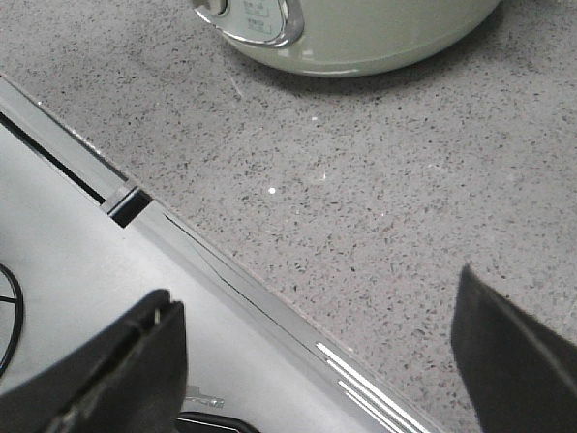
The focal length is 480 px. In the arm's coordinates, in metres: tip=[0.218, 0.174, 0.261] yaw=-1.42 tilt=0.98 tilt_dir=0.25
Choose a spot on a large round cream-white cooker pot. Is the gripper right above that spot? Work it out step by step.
Large round cream-white cooker pot: pixel (319, 21)
Spot straight below the gripper: (363, 423)
Offset right in the picture ≈ -0.004 m
Offset up in the picture ≈ 0.207 m
Picture right, in the arm's axes = (cos(yaw), sin(yaw)) = (cos(-1.42), sin(-1.42)) = (0.150, -0.989)
Picture up, in the arm's axes = (-sin(yaw), cos(yaw)) = (0.989, 0.150)
Move = offset right × picture right + offset up × picture up = -0.004 × (0.150, -0.989) + 0.207 × (0.989, 0.150) = (0.204, 0.035) m
Goal = tip + move = (0.218, 0.174) + (0.204, 0.035) = (0.422, 0.209) m
Length of the move = √(0.204² + 0.035²) = 0.207 m
Lined up (within 0.02 m)? 0.207 ≥ 0.02, so no
